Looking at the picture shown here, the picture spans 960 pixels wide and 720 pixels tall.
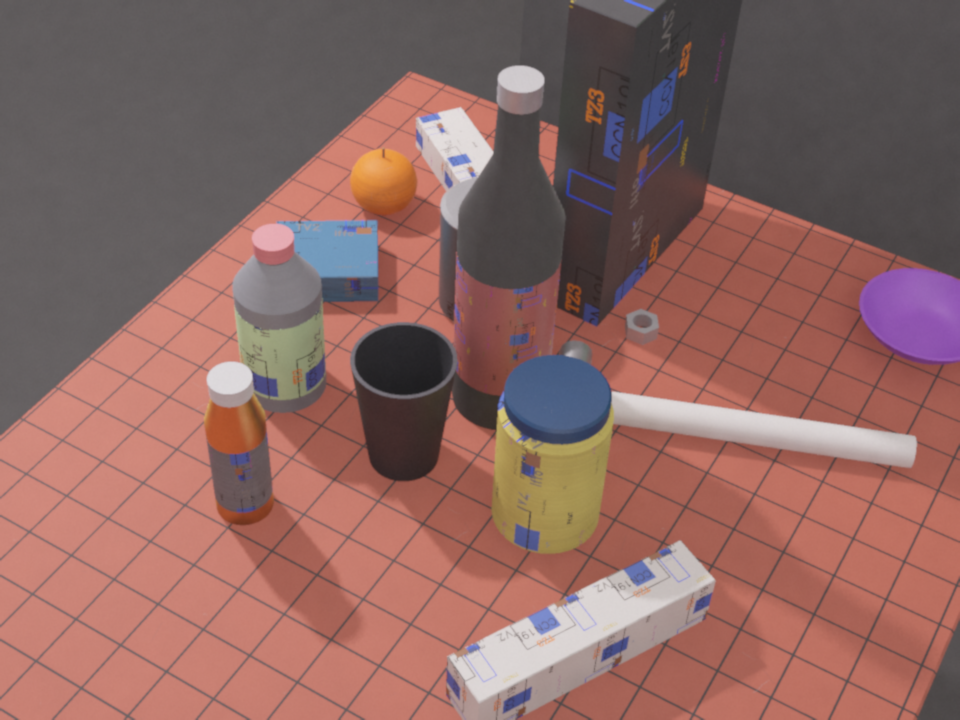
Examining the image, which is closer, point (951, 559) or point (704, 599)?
point (704, 599)

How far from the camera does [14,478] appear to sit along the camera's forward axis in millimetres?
1080

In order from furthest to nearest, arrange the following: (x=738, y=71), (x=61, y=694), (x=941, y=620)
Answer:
(x=738, y=71), (x=941, y=620), (x=61, y=694)

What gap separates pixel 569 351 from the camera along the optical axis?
1.160 metres

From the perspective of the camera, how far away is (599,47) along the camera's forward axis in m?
1.038

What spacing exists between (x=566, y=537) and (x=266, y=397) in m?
0.264

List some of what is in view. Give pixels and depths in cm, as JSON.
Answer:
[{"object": "bottle", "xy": [238, 446], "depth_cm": 99.6}]

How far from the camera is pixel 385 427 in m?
1.041

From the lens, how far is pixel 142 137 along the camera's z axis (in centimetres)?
247.3

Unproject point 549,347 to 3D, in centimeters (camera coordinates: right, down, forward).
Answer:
(5.3, -0.9, 109.7)

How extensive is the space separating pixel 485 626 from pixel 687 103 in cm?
45.5

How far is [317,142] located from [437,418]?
1513mm

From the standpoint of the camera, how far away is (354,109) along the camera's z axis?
2.551 metres

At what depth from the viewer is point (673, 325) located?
4.009 feet

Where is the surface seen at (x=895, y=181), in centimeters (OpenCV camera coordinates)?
(44.8, -19.2, 156.4)

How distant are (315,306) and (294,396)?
8.5cm

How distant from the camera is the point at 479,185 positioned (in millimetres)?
999

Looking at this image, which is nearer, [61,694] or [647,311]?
[61,694]
